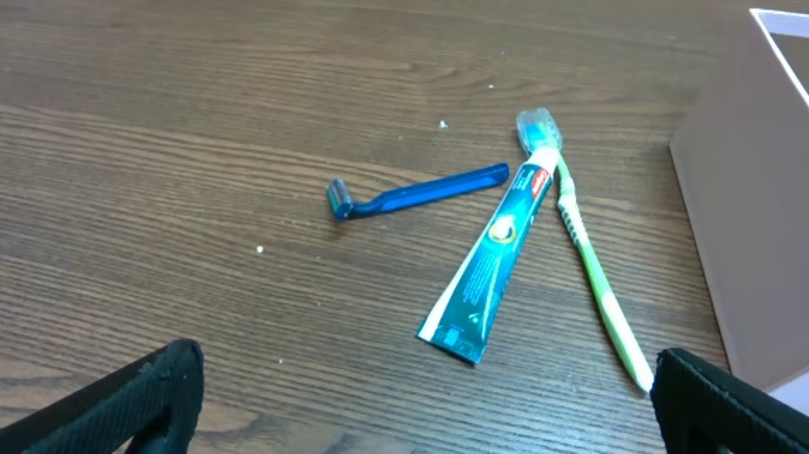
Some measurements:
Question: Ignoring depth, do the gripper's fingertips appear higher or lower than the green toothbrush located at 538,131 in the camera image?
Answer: Lower

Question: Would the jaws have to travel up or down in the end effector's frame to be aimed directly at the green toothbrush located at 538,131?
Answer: Down

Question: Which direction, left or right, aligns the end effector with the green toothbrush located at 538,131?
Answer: Right

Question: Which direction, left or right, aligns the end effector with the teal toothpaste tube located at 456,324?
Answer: Right

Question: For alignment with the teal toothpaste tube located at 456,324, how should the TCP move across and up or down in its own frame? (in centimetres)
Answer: Right 1.2 cm, down 8.0 cm

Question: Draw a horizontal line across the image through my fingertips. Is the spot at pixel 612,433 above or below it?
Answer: Below

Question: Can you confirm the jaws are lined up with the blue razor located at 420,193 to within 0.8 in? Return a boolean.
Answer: False

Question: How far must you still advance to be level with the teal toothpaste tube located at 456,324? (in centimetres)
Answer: 10.4 cm

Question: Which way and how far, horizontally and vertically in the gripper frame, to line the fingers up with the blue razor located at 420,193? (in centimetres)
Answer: Left 0.7 cm, down 4.7 cm

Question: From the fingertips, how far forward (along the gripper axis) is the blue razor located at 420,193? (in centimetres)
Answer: 18.4 cm

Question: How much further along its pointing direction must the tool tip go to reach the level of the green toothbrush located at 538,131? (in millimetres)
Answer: 230 mm

